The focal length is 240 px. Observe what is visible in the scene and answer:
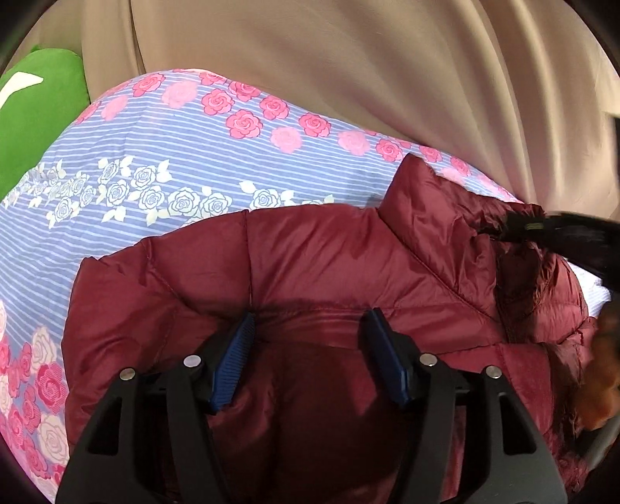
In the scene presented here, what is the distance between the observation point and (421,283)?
0.426 ft

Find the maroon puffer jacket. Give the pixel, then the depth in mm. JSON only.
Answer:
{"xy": [310, 264], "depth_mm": 124}

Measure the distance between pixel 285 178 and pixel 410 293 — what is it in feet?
0.447

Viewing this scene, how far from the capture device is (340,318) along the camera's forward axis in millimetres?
117

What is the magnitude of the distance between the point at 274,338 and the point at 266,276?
0.032m

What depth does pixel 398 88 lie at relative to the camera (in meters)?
0.194

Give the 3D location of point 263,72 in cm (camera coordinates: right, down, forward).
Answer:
(-4.9, -19.6, 19.8)

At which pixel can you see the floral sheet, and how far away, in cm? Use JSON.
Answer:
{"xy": [154, 154], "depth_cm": 15.7}

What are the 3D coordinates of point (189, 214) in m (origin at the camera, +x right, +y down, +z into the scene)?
(-0.086, -0.029, 0.155)

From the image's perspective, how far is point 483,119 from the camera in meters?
0.193

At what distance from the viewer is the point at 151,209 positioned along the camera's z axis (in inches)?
5.71

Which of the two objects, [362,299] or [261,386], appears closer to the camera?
[261,386]

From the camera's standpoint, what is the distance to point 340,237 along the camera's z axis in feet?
0.437

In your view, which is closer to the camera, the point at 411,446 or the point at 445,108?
the point at 411,446

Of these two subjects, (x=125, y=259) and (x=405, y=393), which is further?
(x=125, y=259)

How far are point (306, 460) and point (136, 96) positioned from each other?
309 mm

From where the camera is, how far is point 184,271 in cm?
11.8

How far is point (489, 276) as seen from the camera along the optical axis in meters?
0.131

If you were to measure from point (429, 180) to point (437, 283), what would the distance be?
0.073m
